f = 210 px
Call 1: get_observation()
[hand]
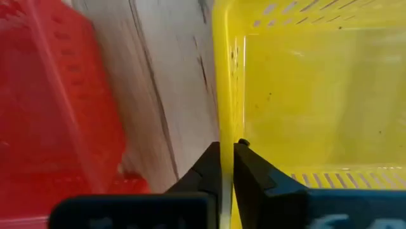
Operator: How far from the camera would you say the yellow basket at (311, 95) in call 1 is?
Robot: 13.7 cm
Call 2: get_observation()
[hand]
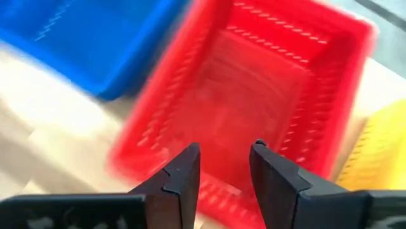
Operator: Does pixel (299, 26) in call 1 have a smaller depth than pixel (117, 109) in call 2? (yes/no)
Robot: yes
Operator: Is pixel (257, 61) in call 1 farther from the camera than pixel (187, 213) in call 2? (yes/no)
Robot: yes
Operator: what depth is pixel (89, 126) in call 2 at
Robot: 31.9 cm
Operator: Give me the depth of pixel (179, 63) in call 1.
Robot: 13.3 cm
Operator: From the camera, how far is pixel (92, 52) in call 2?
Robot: 32.7 cm
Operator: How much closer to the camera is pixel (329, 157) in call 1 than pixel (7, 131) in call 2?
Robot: 16.1 cm
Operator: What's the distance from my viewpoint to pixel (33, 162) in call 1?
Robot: 16.7 cm
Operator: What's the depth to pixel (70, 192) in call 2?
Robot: 30.2 cm
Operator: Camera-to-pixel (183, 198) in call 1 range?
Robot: 3.5 cm
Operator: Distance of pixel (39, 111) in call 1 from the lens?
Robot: 15.4 cm
